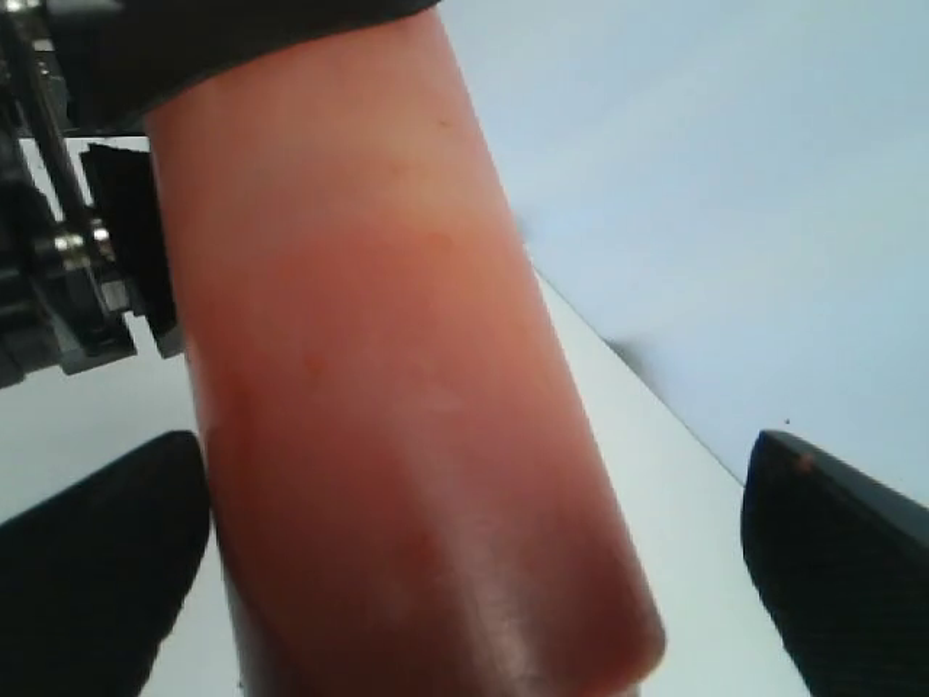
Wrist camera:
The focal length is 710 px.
### Compute the distance from the fingertips to the red sauce at (436, 580). [centimeters] Return JSON.
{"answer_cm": 3}

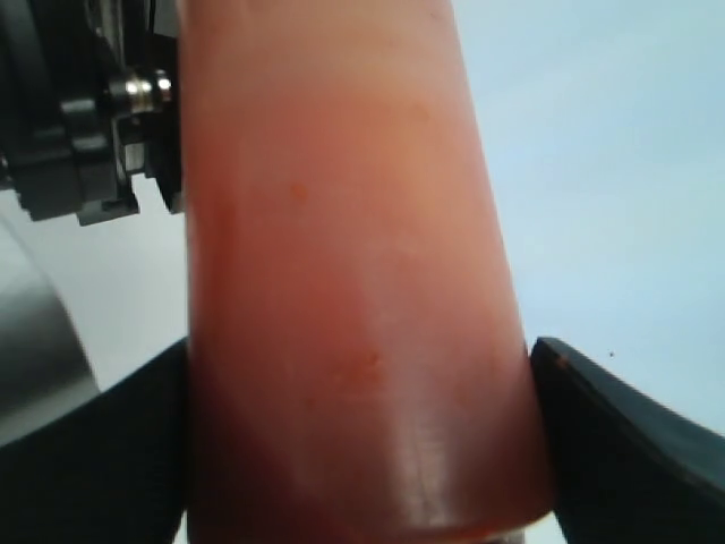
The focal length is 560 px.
### Compute the distance from the fingertips to the bottle at (341, 261). [centimeters] Return JSON.
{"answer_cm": 4}

